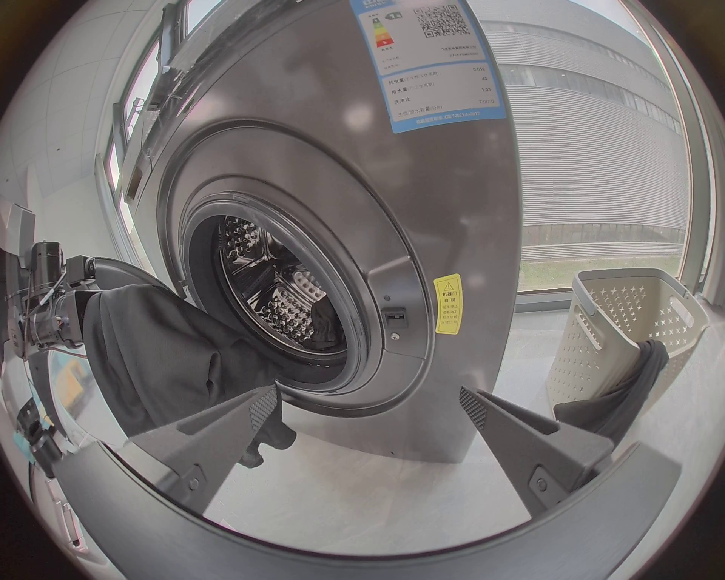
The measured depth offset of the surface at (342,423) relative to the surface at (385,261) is one hundred ninety-one millimetres.
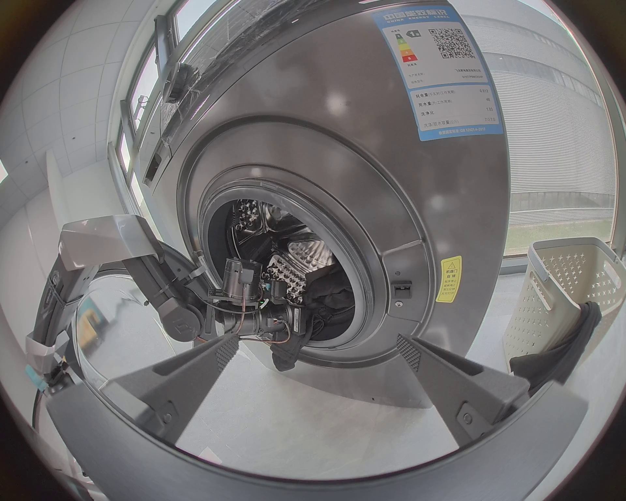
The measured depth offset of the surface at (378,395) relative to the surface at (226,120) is one hundred eighty-nine millimetres.
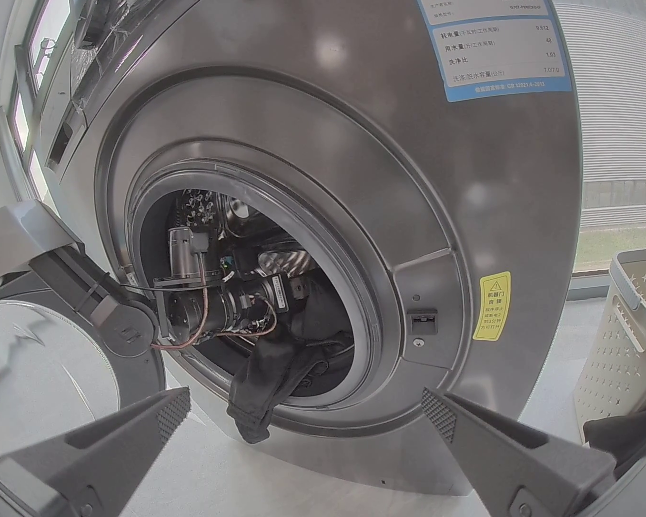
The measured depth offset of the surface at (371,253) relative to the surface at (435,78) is sixty-eight millimetres.
